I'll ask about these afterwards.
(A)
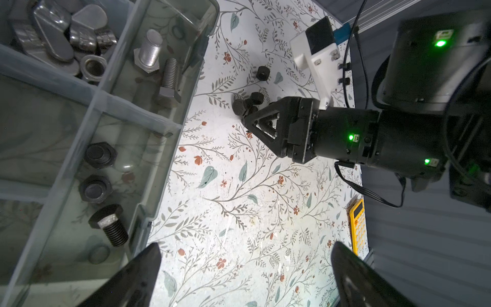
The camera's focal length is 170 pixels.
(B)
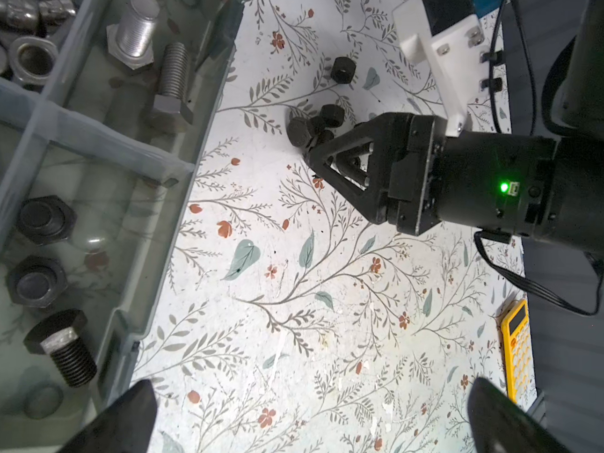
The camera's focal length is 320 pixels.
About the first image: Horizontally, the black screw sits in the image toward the left.
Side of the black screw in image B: left.
